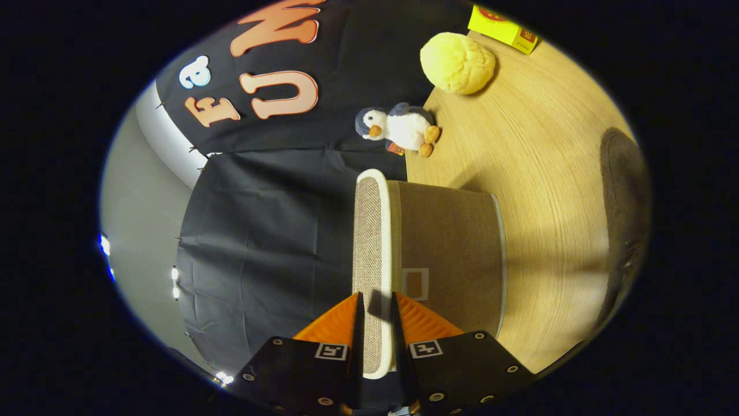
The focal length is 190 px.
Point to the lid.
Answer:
[372, 242]

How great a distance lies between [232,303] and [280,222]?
0.627 meters

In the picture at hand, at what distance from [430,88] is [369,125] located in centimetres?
33.3

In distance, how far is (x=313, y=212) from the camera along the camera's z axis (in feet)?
3.018

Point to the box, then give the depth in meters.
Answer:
(451, 254), 0.192 meters

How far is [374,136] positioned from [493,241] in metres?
0.402

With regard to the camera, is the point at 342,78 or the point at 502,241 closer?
the point at 502,241

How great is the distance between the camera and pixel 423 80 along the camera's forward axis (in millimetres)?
463

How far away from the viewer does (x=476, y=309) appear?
0.582 feet

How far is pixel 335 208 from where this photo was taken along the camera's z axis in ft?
3.071

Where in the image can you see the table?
(549, 173)

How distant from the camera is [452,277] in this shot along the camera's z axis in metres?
0.183

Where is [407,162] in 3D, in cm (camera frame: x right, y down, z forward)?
(11.7, -22.4, 66.6)

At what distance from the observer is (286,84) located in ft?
1.586

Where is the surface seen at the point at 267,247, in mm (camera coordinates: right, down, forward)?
(-552, 182, 845)

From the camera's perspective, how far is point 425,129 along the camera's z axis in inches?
16.63

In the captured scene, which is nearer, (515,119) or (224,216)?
(515,119)

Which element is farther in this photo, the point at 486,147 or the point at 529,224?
the point at 486,147

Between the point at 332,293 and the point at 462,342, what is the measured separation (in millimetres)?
850

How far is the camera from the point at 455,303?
17.4 centimetres
